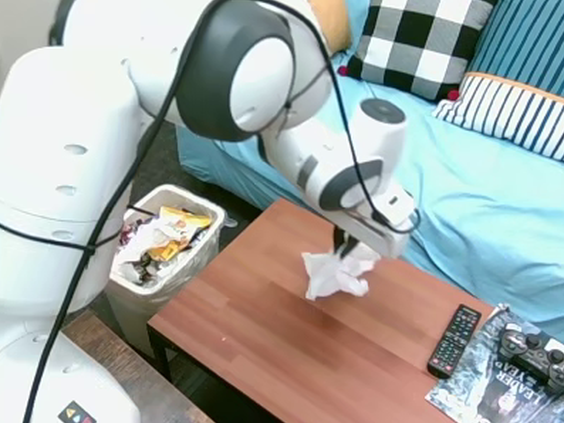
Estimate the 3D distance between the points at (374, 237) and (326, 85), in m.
0.413
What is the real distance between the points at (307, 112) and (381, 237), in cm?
39.1
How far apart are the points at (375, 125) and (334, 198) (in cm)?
11.4
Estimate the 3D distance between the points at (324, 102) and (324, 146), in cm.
19.4
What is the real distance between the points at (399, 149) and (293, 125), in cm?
27.5
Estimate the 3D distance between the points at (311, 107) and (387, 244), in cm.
40.2
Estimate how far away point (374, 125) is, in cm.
76.0
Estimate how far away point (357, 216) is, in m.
0.923
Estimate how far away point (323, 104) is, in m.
0.579
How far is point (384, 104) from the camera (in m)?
0.787
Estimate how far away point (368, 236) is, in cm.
92.4
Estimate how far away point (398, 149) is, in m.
0.799
